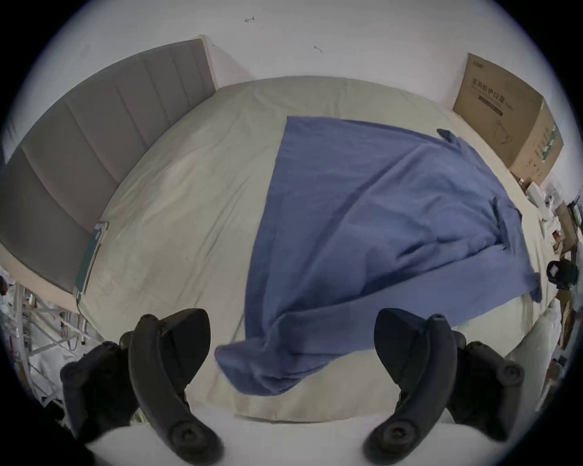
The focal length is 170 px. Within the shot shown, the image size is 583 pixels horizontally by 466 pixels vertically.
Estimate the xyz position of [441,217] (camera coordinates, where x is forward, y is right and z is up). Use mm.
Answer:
(190, 219, 25)

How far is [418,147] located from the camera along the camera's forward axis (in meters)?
0.285

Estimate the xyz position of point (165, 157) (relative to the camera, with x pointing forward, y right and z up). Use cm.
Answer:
(32.6, -31.4, 19.0)

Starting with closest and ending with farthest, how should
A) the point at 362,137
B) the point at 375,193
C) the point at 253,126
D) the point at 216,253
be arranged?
1. the point at 216,253
2. the point at 375,193
3. the point at 362,137
4. the point at 253,126

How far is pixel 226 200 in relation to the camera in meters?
0.229

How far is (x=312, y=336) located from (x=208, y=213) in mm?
199

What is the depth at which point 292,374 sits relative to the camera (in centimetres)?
12.0

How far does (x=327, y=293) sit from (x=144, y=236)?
0.927 ft

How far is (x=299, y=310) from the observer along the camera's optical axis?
0.152m

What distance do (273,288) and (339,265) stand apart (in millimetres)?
71

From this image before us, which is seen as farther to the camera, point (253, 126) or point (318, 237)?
point (253, 126)

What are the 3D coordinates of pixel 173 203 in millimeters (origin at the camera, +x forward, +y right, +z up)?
(239, -195, 50)

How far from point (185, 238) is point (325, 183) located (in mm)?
208

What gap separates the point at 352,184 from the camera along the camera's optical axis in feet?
0.753

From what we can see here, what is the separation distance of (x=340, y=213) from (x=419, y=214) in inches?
4.59

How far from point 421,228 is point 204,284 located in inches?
10.67

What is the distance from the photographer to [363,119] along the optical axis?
342mm

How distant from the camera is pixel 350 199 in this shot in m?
0.213

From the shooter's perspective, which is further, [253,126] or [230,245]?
[253,126]

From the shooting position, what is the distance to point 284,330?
13.5 cm

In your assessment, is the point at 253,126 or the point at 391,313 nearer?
the point at 391,313

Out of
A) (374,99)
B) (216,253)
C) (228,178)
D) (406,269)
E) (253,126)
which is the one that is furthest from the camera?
(374,99)

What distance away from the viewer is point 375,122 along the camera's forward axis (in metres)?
0.332
